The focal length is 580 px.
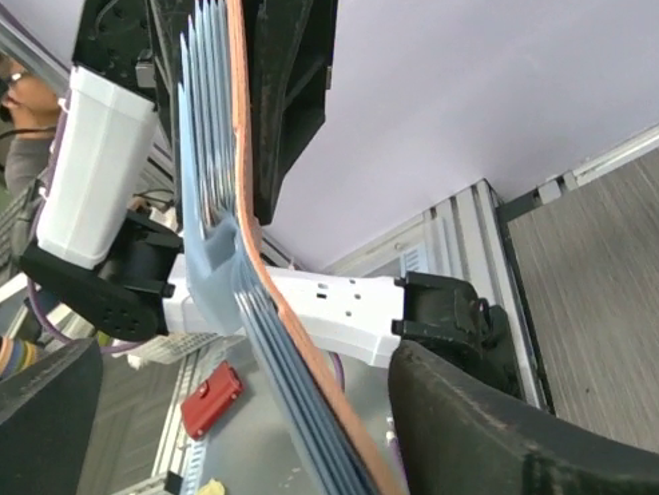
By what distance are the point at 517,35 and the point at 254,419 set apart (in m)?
0.55

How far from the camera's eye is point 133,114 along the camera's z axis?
0.35 m

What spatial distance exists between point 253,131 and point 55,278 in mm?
329

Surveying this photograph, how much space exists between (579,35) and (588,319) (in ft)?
0.99

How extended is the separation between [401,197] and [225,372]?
356 millimetres

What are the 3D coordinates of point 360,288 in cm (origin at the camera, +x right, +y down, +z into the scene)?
(2.4, 3.4, 48.5)

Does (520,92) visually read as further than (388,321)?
Yes

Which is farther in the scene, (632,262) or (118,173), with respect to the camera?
(632,262)

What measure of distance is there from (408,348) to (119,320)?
37.7cm

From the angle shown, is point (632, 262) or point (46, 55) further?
point (46, 55)

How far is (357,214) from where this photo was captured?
81.9 centimetres

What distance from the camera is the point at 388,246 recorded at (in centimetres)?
81.7

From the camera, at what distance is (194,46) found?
13.7 cm

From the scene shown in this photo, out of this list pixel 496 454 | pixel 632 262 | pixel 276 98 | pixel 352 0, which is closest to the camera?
pixel 496 454

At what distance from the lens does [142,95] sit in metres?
0.34

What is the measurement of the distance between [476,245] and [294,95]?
539mm

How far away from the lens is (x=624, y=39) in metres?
0.65

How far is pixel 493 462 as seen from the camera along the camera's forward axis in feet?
0.28

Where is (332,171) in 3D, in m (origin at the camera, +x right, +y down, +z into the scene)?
(0.001, -0.098, 0.770)

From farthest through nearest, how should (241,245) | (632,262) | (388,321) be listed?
(632,262)
(388,321)
(241,245)

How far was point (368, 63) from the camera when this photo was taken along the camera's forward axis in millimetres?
669

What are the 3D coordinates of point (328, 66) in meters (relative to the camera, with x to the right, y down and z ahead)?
(-0.001, -0.068, 0.224)

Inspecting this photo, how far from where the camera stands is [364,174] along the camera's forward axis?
2.531ft
